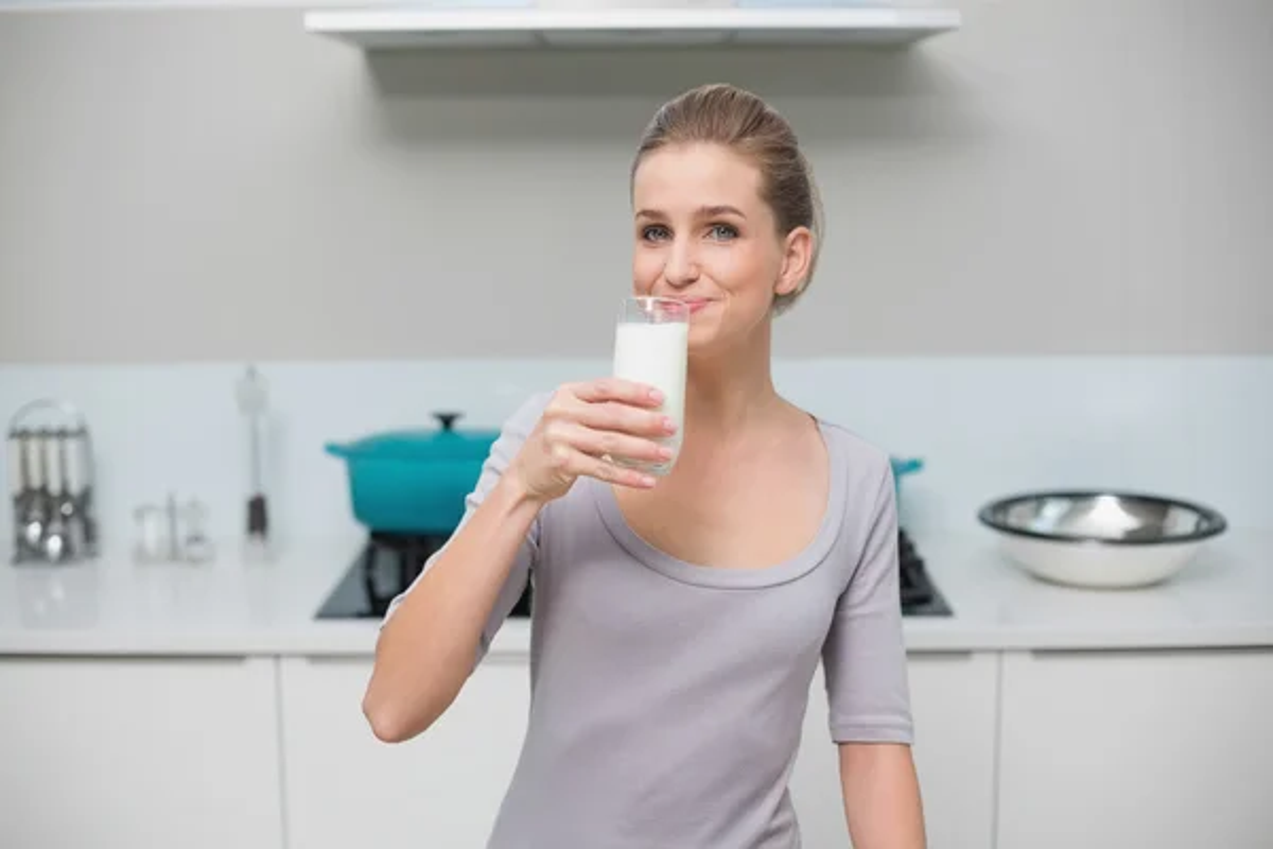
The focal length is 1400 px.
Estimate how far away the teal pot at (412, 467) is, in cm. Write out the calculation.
Edges: (325, 445), (491, 445)
Actual size ≈ 29.1 cm
Apparent size = 491 − 325 = 166 px
Depth = focal length × actual size / apparent size = 1400 × 29.1 / 166 = 245.4 cm
